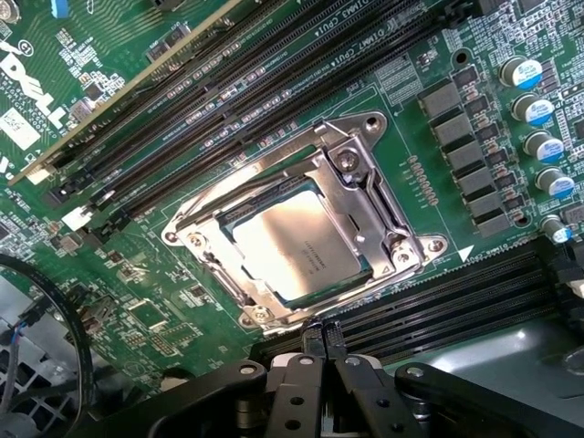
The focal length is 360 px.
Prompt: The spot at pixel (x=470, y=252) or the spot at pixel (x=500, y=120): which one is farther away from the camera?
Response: The spot at pixel (x=470, y=252)

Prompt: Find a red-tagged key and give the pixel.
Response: Not in the image

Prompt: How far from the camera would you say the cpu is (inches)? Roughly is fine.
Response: 6 inches

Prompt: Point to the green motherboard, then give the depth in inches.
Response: (x=138, y=265), 6 inches

